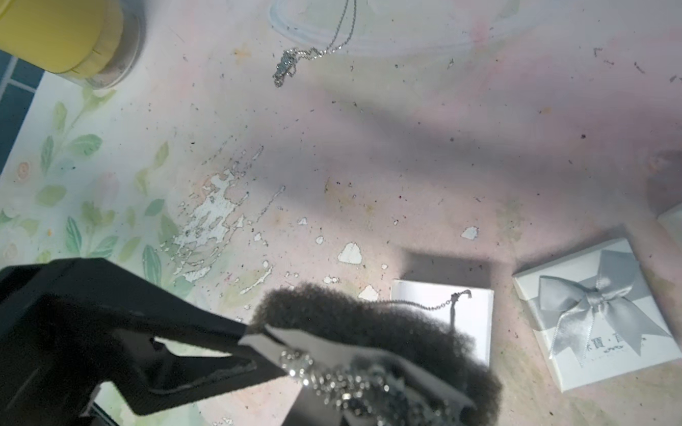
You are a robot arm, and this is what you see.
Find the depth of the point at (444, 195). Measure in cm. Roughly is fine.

about 28 cm

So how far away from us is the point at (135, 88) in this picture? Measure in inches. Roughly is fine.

about 16 in

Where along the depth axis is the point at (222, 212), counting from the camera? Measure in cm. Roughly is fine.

about 35 cm

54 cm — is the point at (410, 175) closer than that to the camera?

yes

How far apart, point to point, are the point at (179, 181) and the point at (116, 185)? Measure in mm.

about 87 mm

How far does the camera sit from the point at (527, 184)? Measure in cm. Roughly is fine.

about 26 cm

